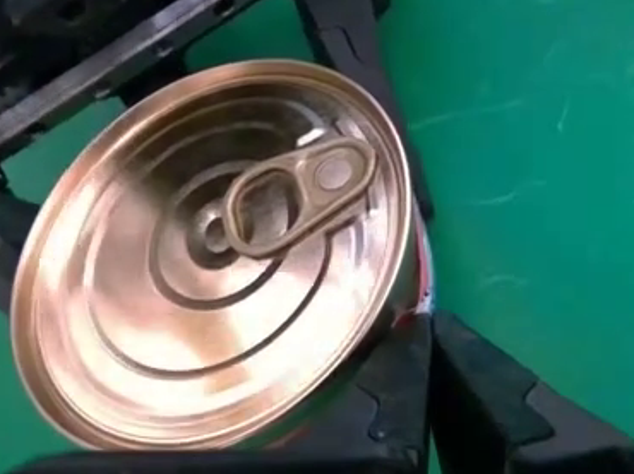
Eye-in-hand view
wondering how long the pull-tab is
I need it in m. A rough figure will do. 0.03 metres
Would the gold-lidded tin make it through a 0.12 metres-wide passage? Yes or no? Yes
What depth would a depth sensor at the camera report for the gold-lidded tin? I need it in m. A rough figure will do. 0.11 metres
